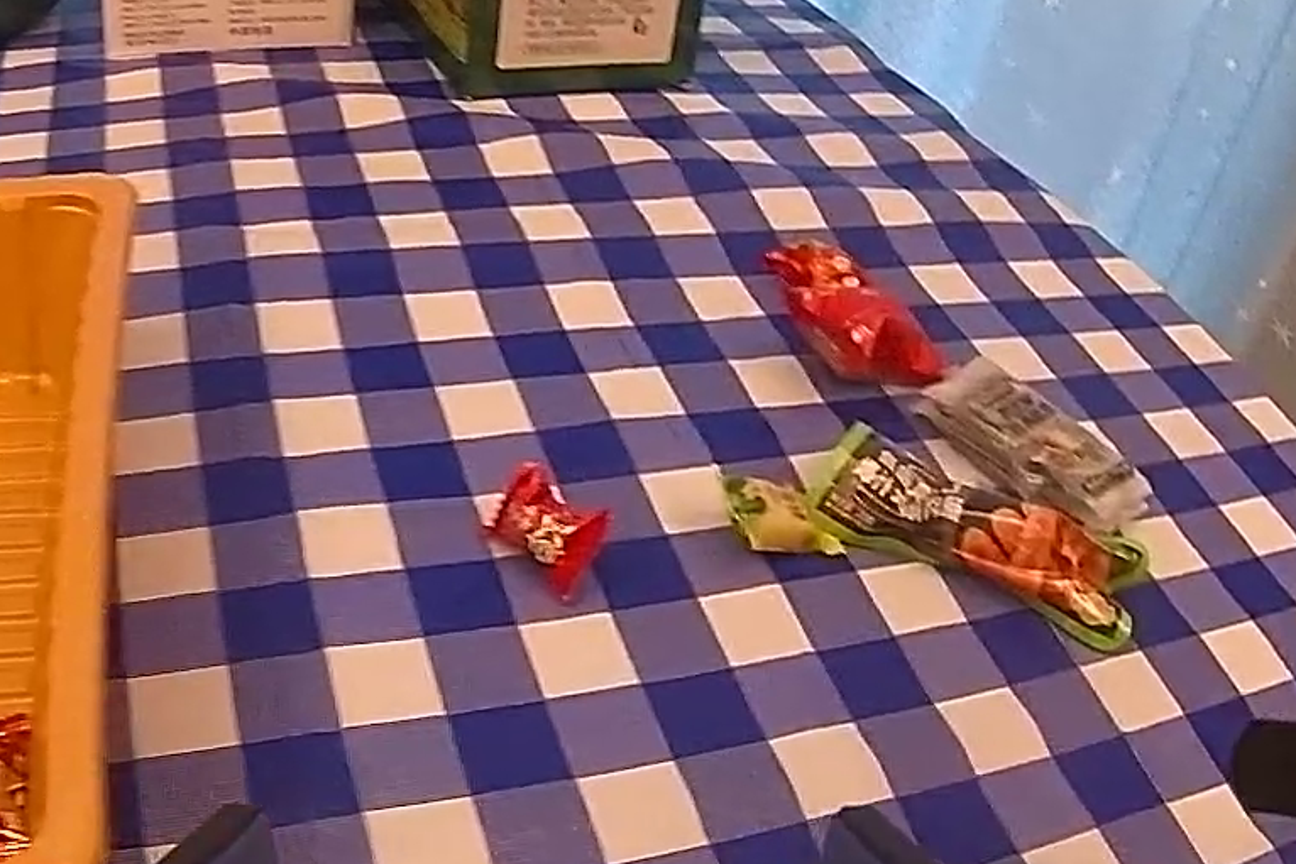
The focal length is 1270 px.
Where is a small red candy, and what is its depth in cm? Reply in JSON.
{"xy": [547, 528], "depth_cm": 36.9}
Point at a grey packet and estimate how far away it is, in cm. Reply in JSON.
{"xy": [1029, 443], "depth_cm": 42.4}
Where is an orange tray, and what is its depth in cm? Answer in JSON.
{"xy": [82, 401], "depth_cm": 31.5}
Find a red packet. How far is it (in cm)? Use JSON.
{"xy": [851, 311], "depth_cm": 44.6}
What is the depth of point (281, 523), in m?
0.381
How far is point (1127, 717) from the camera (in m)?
0.363
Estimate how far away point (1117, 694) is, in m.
0.369
